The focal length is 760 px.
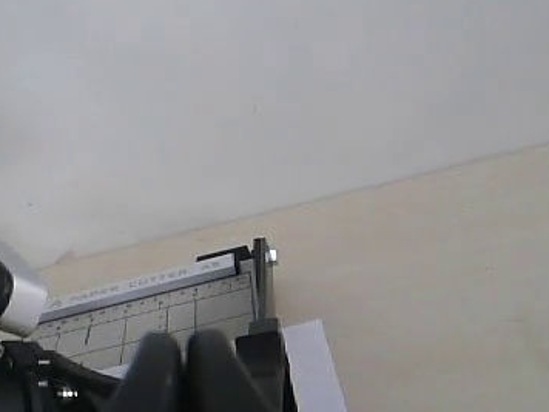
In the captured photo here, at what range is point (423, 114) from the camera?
2.154ft

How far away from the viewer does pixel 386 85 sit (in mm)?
641

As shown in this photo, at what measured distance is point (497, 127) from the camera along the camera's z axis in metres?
0.67

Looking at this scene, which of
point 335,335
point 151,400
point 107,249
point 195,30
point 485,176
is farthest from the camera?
point 107,249

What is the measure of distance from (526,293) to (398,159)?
20.0 cm

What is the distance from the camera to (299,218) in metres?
0.67

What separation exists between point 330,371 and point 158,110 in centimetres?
27.6

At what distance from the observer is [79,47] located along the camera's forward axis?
60.8 centimetres

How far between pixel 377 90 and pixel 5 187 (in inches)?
13.33

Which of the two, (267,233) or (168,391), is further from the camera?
(267,233)

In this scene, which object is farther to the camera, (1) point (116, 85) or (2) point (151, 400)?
(1) point (116, 85)

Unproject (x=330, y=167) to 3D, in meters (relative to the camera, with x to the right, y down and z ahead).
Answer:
(0.049, -0.034, 0.677)

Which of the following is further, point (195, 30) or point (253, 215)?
point (253, 215)

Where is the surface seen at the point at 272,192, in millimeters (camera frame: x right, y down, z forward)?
(-2, -13, 686)

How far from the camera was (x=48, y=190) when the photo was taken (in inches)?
26.48

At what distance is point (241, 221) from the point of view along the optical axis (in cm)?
69.1

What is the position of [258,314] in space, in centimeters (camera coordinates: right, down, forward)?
(-1.0, 6.8, 48.3)

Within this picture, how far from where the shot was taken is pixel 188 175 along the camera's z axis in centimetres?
67.3

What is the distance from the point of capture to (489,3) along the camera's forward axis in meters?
0.61

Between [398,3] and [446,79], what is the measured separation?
77 millimetres

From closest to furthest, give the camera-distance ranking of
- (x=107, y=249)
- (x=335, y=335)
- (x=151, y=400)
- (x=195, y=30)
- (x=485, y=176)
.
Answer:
(x=151, y=400)
(x=335, y=335)
(x=195, y=30)
(x=485, y=176)
(x=107, y=249)

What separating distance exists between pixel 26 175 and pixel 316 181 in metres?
0.26

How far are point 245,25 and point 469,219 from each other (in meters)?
0.23
